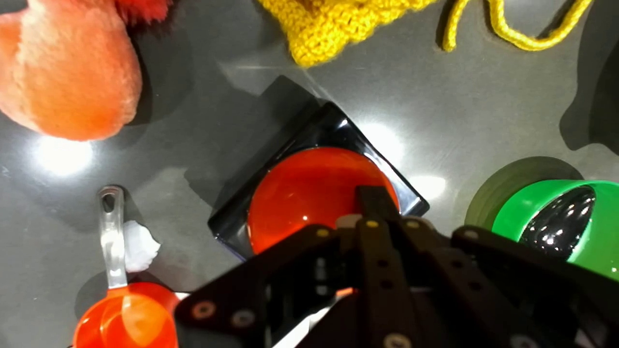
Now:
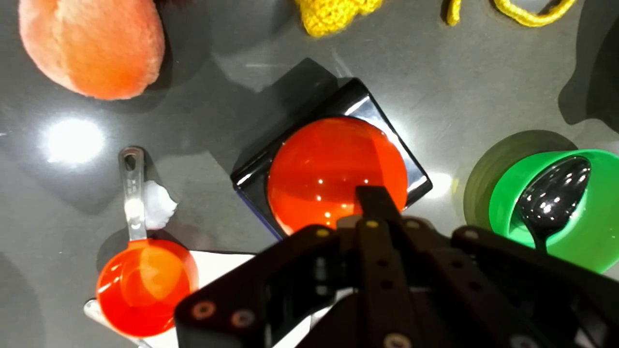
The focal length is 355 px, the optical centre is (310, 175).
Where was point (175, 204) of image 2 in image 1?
[158, 244]
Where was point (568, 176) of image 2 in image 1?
[571, 207]
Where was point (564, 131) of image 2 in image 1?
[566, 157]
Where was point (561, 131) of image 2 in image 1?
[563, 157]
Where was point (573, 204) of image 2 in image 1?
[577, 236]
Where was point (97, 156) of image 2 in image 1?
[74, 197]
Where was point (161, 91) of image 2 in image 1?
[141, 126]
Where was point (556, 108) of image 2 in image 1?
[557, 134]
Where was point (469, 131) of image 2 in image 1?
[468, 159]
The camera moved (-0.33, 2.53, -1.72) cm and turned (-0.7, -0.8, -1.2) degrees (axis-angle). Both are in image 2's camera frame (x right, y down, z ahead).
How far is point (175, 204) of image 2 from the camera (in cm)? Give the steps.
In image 1: (158, 244)
Lens distortion: small
With the camera's turn undone = (158, 244) rotated by (0.7, 0.8, 1.2) degrees = (163, 236)
Disparity in y = 236 - 204 = 32 px
Pixels from centre = 236 - 175 = 61 px
Depth = (focal length * move down - pixels from centre * move ahead) / disparity = (355 * 2.53 - 61 * (-1.72)) / 32 = (898.15 - (-104.92)) / 32 = 1003.07 / 32 = 31.3 cm
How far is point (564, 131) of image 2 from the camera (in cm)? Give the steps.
In image 1: (566, 157)
Lens distortion: small
With the camera's turn undone = (566, 157) rotated by (0.7, 0.8, 1.2) degrees = (574, 158)
Disparity in y = 158 - 131 = 27 px
Pixels from centre = 158 - 175 = -17 px
Depth = (focal length * move down - pixels from centre * move ahead) / disparity = (355 * 2.53 - (-17) * (-1.72)) / 27 = (898.15 - 29.24) / 27 = 868.91 / 27 = 32.2 cm
